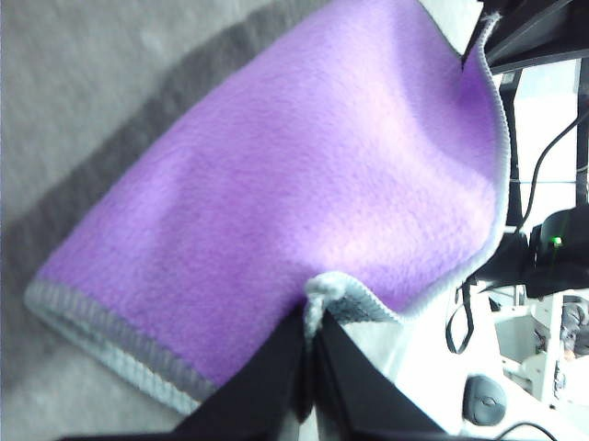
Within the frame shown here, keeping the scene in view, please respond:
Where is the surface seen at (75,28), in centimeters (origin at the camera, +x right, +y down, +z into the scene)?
(-6.7, -5.5, 12.1)

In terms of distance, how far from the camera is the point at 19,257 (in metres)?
0.111

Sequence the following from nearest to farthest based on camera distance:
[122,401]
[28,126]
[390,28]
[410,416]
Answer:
[410,416]
[28,126]
[122,401]
[390,28]

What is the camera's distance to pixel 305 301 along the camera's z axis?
0.119 metres

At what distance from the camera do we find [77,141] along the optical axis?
0.123 metres

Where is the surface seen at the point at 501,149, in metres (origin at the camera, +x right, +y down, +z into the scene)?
(0.085, -0.031, 0.184)

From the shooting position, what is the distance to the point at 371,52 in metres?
0.174

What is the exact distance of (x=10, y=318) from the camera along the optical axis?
110mm

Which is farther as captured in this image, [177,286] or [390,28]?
[390,28]

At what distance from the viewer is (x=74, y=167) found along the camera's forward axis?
0.122 m

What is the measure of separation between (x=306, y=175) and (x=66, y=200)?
0.072 m

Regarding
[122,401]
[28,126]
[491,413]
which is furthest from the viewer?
[491,413]

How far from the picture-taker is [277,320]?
0.116 meters

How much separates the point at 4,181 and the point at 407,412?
0.110 m

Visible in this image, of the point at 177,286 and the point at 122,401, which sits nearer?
the point at 177,286

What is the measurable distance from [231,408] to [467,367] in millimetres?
498

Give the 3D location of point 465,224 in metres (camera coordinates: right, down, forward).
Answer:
(0.062, 0.002, 0.163)

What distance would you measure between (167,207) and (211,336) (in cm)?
3.9

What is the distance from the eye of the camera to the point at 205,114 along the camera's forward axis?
5.46 inches

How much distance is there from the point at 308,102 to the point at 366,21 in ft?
0.193

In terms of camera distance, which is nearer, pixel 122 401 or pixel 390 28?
pixel 122 401

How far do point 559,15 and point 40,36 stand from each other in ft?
0.808

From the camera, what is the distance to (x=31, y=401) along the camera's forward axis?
0.114 meters
